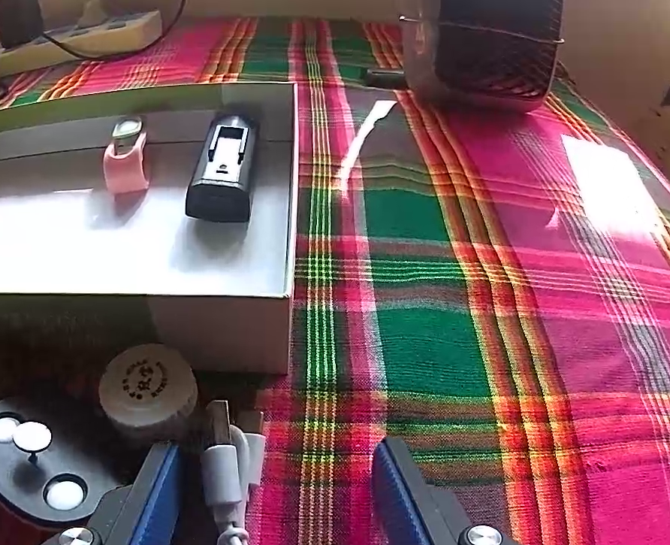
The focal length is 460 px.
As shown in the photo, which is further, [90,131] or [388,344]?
[90,131]

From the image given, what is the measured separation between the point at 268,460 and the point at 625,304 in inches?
6.75

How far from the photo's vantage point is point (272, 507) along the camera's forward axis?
0.364ft

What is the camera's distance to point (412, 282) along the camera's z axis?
17.6 centimetres

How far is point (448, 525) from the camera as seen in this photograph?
0.077 m

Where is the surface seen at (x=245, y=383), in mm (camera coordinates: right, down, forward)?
(-27, 34, 136)

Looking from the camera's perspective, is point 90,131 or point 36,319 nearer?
point 36,319

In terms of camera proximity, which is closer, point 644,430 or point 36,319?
point 36,319

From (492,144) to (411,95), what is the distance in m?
0.078

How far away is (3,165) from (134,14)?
0.919 feet

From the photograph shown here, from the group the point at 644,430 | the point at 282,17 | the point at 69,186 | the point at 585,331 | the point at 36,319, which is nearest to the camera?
the point at 36,319

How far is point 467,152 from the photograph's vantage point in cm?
26.1

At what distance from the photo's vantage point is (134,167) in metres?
0.191

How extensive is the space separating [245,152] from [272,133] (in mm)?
46

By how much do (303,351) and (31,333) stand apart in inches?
3.49

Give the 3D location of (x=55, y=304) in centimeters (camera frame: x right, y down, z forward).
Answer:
(-7.7, 0.7, 11.2)

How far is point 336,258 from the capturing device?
18.3 cm

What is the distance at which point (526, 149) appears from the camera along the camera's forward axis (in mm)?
280

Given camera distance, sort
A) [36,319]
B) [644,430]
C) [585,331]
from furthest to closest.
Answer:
1. [585,331]
2. [644,430]
3. [36,319]

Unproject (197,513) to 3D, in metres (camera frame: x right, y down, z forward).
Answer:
(-0.036, 0.064, 0.107)

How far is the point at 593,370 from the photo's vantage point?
6.11 inches

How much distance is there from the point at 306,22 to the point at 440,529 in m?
0.515

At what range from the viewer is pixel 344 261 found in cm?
18.2
